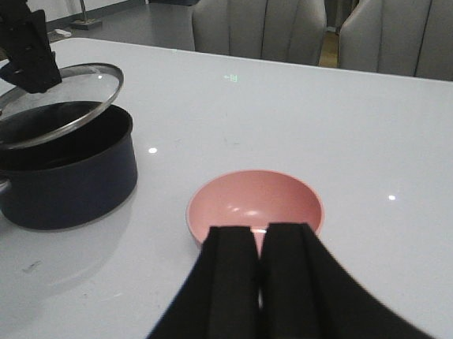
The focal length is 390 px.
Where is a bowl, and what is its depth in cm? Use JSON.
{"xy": [246, 198], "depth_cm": 43.6}
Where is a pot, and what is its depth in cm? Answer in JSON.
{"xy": [61, 182], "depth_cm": 40.2}
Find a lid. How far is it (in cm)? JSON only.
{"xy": [95, 78], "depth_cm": 47.1}
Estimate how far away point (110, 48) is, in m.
1.026
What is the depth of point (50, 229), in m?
0.435
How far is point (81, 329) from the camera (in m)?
0.334
